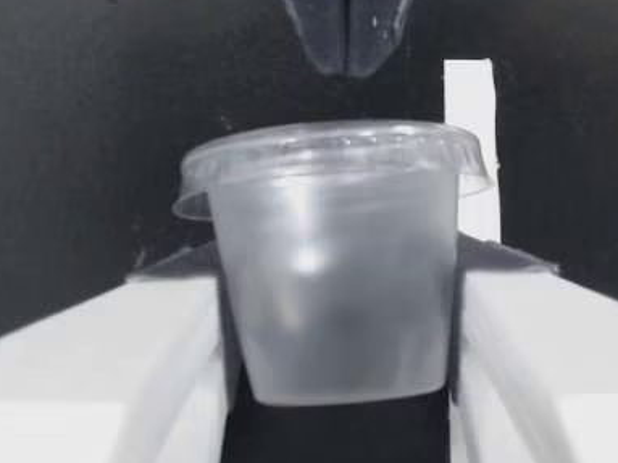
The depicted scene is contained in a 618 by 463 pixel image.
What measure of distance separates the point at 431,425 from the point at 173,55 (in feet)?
0.219

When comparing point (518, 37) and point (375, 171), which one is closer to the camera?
point (375, 171)

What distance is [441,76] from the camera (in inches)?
5.94

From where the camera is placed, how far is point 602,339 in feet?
0.260

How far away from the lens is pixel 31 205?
0.147 metres

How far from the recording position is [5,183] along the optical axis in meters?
0.149

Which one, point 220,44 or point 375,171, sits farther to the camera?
point 220,44

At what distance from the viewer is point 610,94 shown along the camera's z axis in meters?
0.149

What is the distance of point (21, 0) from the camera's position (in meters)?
0.162

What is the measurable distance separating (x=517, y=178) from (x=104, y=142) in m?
0.060

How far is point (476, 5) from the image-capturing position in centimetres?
15.6

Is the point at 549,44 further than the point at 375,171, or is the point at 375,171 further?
the point at 549,44

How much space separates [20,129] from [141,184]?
0.068 feet

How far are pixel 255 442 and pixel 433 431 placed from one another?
0.023 meters

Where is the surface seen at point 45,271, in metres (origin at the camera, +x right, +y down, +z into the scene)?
(-0.036, 0.006, 0.143)

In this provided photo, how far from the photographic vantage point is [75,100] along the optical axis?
6.06 inches

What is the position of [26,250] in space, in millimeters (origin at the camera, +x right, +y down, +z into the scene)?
(-39, 3, 145)
